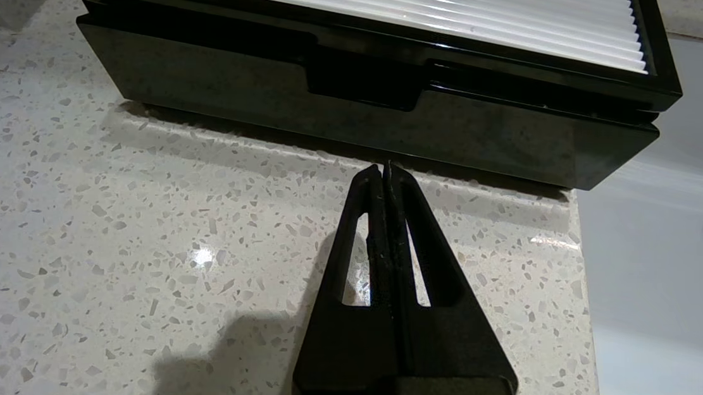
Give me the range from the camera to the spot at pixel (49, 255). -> 16.0 centimetres or so.
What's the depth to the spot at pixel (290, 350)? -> It's about 15.1 centimetres away.
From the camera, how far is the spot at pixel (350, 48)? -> It's 14.6 centimetres away.
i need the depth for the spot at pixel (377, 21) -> Looks like 14.2 centimetres.
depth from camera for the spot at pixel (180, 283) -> Its depth is about 15.9 centimetres.
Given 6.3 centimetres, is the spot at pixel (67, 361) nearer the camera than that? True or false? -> False.
